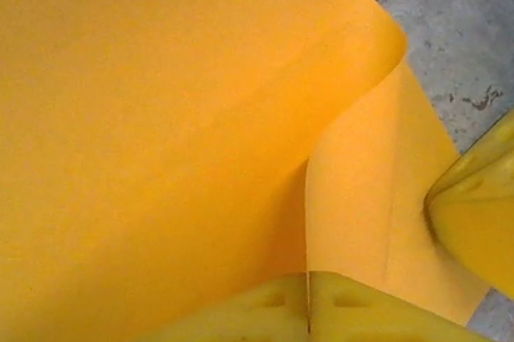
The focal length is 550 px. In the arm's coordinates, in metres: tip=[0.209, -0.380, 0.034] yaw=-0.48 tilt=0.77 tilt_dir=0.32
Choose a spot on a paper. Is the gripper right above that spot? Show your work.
Paper: at (56, 43)
Going straight down, the gripper lands at: (256, 283)
Gap right in the image ≈ -0.038 m
Gap up in the image ≈ 0.043 m
Image right, in the arm's axes = (cos(yaw), sin(yaw)) = (cos(-0.48), sin(-0.48)) = (0.887, -0.462)
Image up, in the arm's axes = (-sin(yaw), cos(yaw)) = (0.462, 0.887)
Move = gap right × image right + gap up × image up = -0.038 × (0.887, -0.462) + 0.043 × (0.462, 0.887) = (-0.014, 0.056) m
Target = tip + move = (0.209, -0.380) + (-0.014, 0.056) = (0.195, -0.324) m
Length of the move = √((-0.014)² + 0.056²) = 0.058 m
Lined up (within 0.02 m)? 0.058 ≥ 0.02, so no
